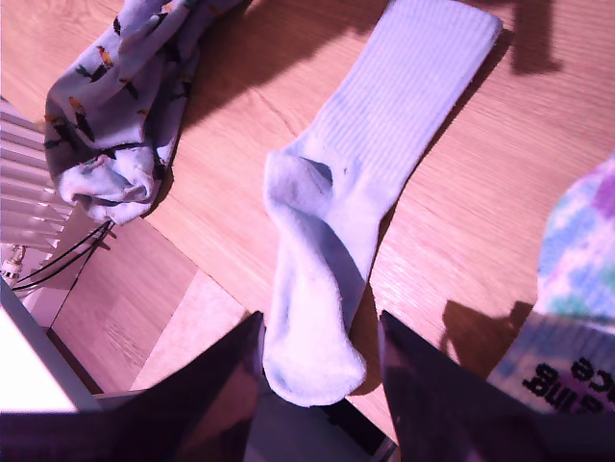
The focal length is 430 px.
Query: The spot at x=512, y=156 vs the spot at x=320, y=60: is the first one farther from the camera?
Result: No
Query: Of the spot at x=585, y=356 and the spot at x=238, y=258, which has the smaller depth?
Result: The spot at x=585, y=356
Query: So how far away from us is the spot at x=85, y=122 in this picture?
Result: 28.6 centimetres
Query: Which has the larger distance to the camera, the spot at x=149, y=312 or the spot at x=248, y=145?
Result: The spot at x=149, y=312
Query: Measure the spot at x=512, y=156 to the spot at x=85, y=122, straight line.
Result: 26.1 centimetres
